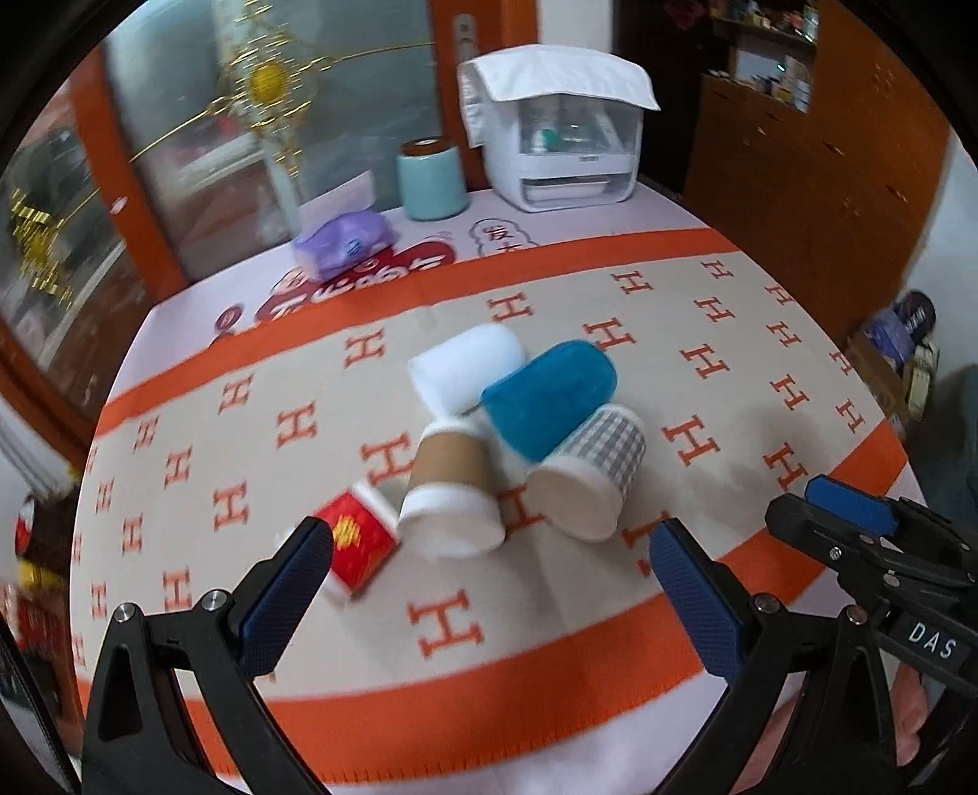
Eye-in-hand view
- Should I tell a person facing the camera to turn to their left from the purple tissue pack to find the grey-checked cup located at [593, 477]?
= yes
- First claim: the purple tissue pack is nearer the camera than the blue cup located at [550, 398]. Second claim: the blue cup located at [550, 398] is nearer the camera than the purple tissue pack. Which is false, the second claim or the first claim?
= the first claim
- Is the part of the orange-and-cream H-patterned cloth located at [702, 366] lost if only the left half of the frame is kept?
= yes
- Starting your eye at the grey-checked cup located at [593, 477] in the image and moving it to the small red cup located at [358, 540], does your gaze move right or left?
= left
